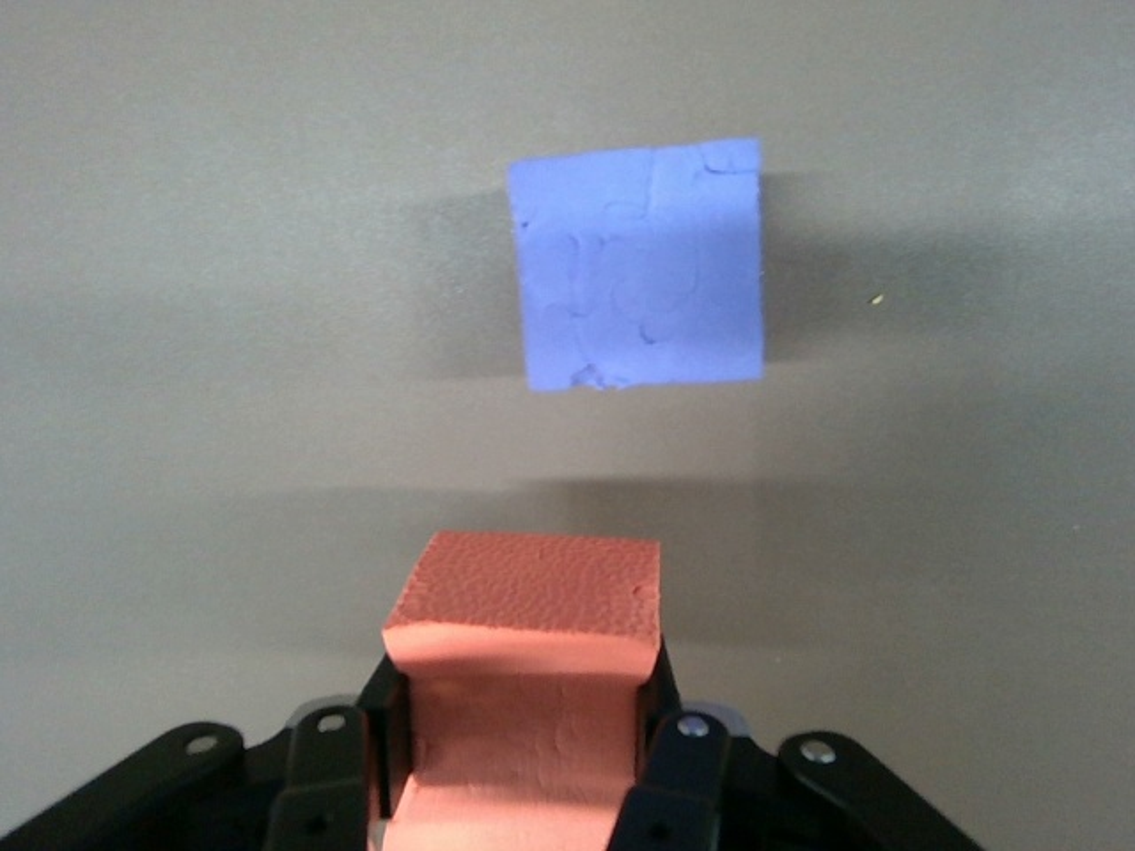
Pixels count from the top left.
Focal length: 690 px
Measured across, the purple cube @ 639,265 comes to sixty millimetres.
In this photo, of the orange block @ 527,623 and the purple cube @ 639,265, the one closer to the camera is the orange block.
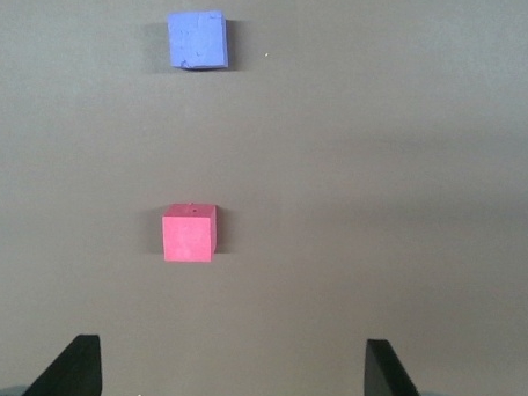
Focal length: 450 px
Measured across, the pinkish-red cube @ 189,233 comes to sixty-eight millimetres.
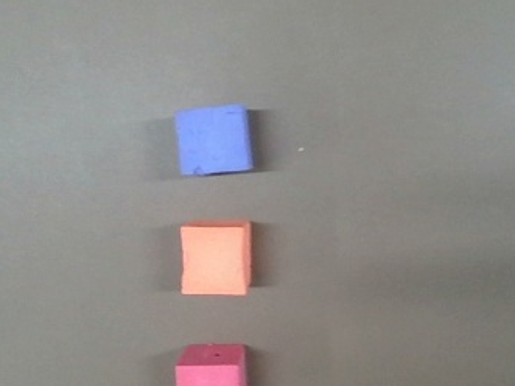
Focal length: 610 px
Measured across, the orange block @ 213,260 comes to sixty-three millimetres.
